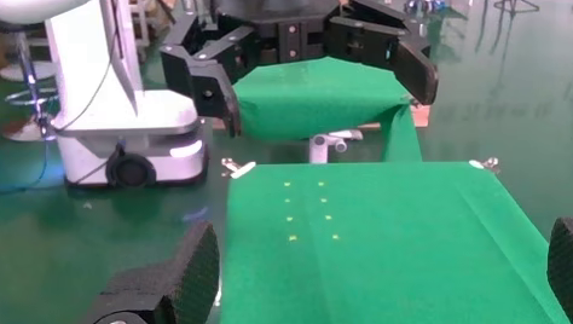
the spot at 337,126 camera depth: 1.5m
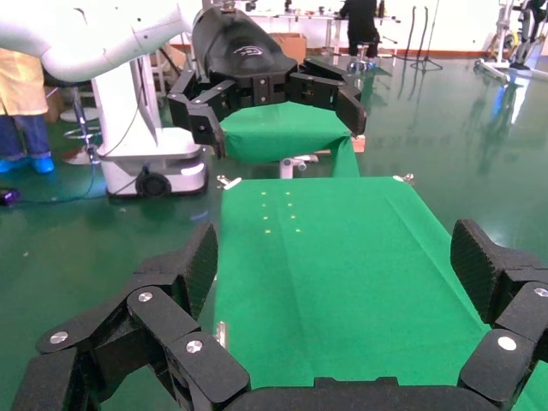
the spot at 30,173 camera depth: 2.3m
